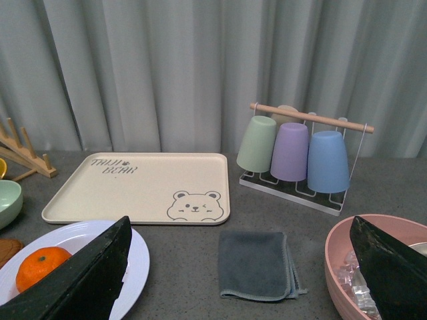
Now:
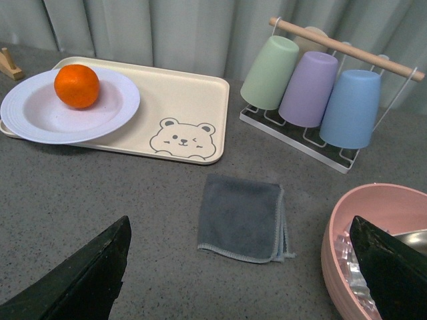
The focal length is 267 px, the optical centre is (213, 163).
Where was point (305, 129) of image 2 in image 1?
[295, 183]
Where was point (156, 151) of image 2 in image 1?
[173, 219]
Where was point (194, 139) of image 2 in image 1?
[204, 205]
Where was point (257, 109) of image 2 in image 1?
[253, 173]
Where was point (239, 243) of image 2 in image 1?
[255, 286]
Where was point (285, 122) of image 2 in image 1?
[278, 180]
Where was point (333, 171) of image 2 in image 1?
[327, 215]
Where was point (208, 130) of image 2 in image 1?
[214, 196]
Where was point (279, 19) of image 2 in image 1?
[257, 103]
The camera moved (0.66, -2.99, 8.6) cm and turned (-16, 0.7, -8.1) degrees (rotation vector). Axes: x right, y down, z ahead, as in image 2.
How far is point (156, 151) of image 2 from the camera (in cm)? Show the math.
Same point in image 1: (173, 219)
Lens distortion: small
With the camera's turn undone = (173, 219) rotated by (16, -0.7, 8.1) degrees = (168, 138)
Shift in y = 138 − 151 = -13 px
Pixels from centre = 138 − 163 = -25 px
Depth = (focal length × move down − pixels from centre × move ahead) / shift = (267 × (-2.99) − (-25) × 8.6) / (-13) = (-798.33 − (-215)) / (-13) = -583.33 / (-13) = 44.9 cm
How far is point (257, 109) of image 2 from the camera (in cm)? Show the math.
Same point in image 1: (253, 173)
Lens distortion: small
With the camera's turn undone = (253, 173) rotated by (16, -0.7, 8.1) degrees = (254, 103)
Shift in y = 103 − 109 = -6 px, too small to triangulate
Depth by eye ≈ 55.4 cm
